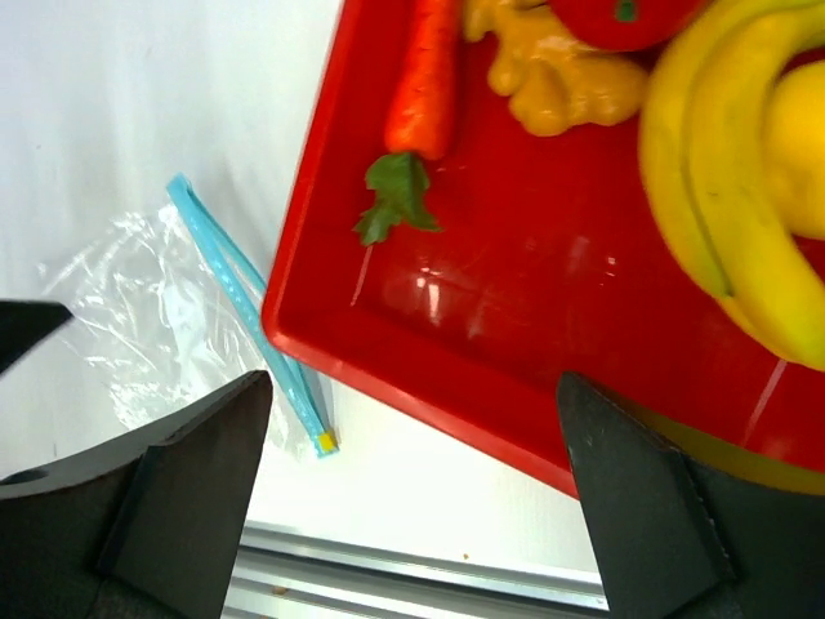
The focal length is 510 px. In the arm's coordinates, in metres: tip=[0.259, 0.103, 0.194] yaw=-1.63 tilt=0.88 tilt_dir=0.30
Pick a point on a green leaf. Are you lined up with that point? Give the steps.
Green leaf: at (396, 177)
Spot straight below the gripper: (528, 328)
Error right in the picture ≈ -0.073 m
Error up in the picture ≈ 0.092 m
Picture right, in the arm's axes = (cos(yaw), sin(yaw)) = (cos(-1.63), sin(-1.63)) = (-0.059, -0.998)
Picture up, in the arm's axes = (-sin(yaw), cos(yaw)) = (0.998, -0.059)
Move = error right * picture right + error up * picture up = -0.073 * (-0.059, -0.998) + 0.092 * (0.998, -0.059) = (0.096, 0.067) m
Target = tip + move = (0.259, 0.103) + (0.096, 0.067) = (0.355, 0.170) m
Distance to move = sqrt(0.096^2 + 0.067^2) = 0.117 m
Lined up (within 0.02 m)? 0.117 >= 0.02, so no
